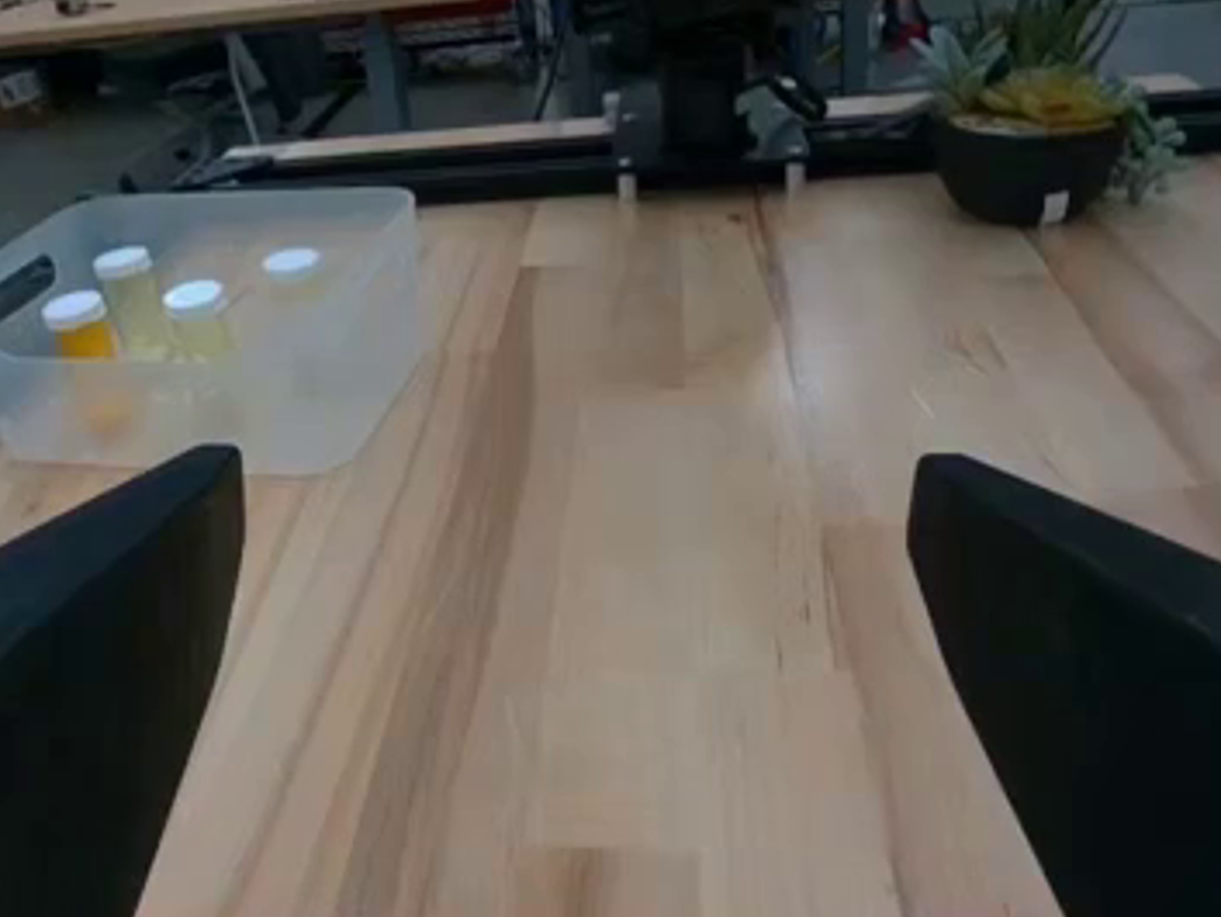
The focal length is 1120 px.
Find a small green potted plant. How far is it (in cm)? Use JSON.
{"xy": [1056, 136], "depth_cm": 58.3}
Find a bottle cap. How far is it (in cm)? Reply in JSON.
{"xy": [288, 268], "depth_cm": 51.0}
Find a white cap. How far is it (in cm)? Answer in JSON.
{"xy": [195, 302], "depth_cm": 48.4}
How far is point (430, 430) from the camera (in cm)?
49.5
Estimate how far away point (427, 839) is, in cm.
29.8
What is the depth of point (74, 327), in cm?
49.4
